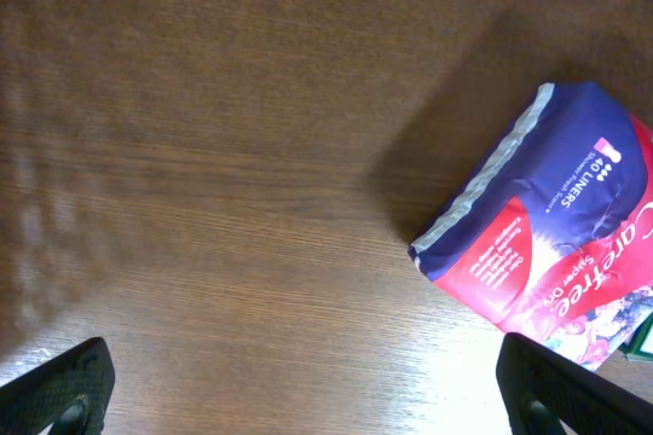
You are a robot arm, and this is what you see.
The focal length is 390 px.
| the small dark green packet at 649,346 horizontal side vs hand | right |
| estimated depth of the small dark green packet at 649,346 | 10 inches |
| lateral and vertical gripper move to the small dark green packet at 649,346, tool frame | right 8 inches, down 4 inches |
